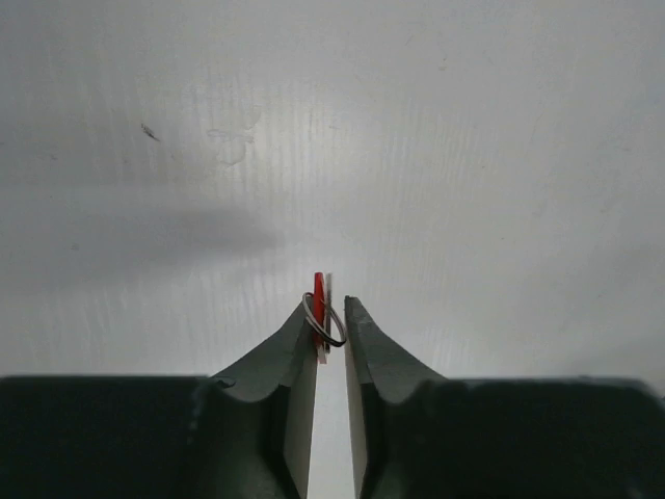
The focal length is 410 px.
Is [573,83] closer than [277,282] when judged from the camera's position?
No

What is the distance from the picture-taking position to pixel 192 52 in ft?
0.478

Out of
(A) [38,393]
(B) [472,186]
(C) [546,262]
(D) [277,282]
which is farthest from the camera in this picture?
(C) [546,262]

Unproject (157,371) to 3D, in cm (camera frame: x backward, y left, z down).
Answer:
(-18.1, 7.9, 5.2)

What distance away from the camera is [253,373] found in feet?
0.254

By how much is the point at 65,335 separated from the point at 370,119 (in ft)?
0.511

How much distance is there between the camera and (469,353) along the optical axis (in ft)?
0.894

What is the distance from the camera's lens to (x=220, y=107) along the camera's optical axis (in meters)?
0.156

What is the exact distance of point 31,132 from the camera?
13.3 centimetres

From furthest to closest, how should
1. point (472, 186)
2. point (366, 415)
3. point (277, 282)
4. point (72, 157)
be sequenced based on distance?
point (472, 186)
point (277, 282)
point (72, 157)
point (366, 415)

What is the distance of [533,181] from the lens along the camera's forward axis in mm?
244

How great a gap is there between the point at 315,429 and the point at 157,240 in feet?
0.465

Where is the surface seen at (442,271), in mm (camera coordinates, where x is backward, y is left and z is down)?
(-236, -62, 9)

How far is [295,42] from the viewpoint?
160 millimetres

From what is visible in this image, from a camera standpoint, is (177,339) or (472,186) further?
(472,186)

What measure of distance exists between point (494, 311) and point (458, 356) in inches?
1.48

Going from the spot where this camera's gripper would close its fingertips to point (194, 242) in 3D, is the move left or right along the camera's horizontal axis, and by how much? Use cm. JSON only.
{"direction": "left", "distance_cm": 5.6}

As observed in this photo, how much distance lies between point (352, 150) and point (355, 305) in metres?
0.085

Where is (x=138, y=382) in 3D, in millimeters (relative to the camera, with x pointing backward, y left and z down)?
(-34, 16, 11)

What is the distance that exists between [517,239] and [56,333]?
9.76 inches

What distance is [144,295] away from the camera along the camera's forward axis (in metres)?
0.167

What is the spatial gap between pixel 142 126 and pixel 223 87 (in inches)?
1.30

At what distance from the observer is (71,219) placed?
0.481ft

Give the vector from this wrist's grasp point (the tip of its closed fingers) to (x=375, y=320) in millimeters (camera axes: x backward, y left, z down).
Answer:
(-77, -25, 19)

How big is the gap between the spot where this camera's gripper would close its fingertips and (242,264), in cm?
5.2

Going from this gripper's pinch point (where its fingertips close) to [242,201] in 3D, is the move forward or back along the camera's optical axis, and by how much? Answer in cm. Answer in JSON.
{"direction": "forward", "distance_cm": 2.2}

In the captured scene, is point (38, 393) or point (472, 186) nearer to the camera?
point (38, 393)
